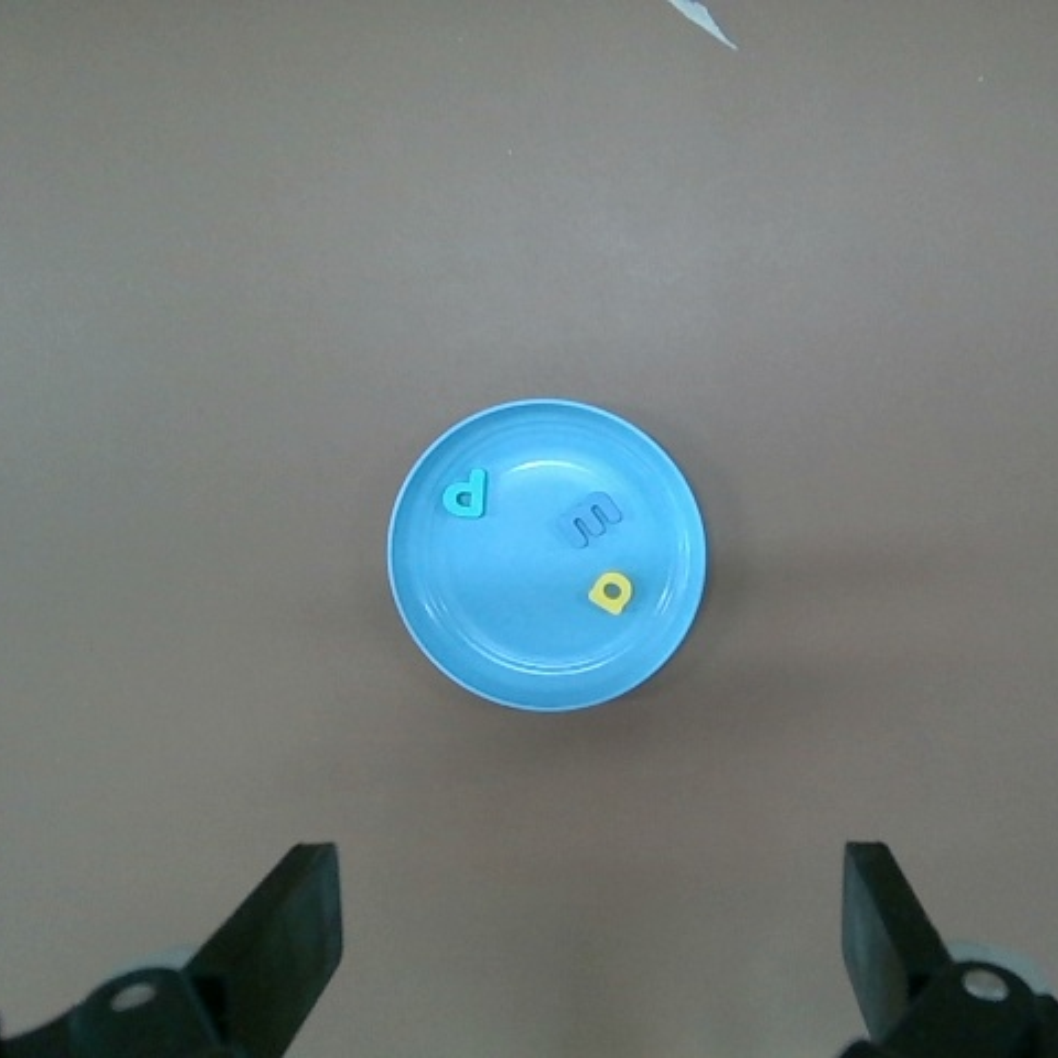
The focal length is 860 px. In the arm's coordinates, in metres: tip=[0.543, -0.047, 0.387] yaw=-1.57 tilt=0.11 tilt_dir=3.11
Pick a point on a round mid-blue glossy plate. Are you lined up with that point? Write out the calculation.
Round mid-blue glossy plate: at (545, 538)
Spot straight below the gripper: (634, 517)
Offset right in the picture ~ -0.057 m
Offset up in the picture ~ -0.013 m
Picture right, in the arm's axes = (cos(yaw), sin(yaw)) = (cos(-1.57), sin(-1.57)) = (0.001, -1.000)
Picture up, in the arm's axes = (-sin(yaw), cos(yaw)) = (1.000, 0.001)
Move = offset right * picture right + offset up * picture up = -0.057 * (0.001, -1.000) + (-0.013) * (1.000, 0.001) = (-0.013, 0.057) m
New position = tip + move = (0.543, -0.047) + (-0.013, 0.057) = (0.530, 0.010) m
Length of the move = sqrt((-0.013)**2 + 0.057**2) = 0.058 m
Lined up (within 0.02 m)? 0.058 >= 0.02, so no
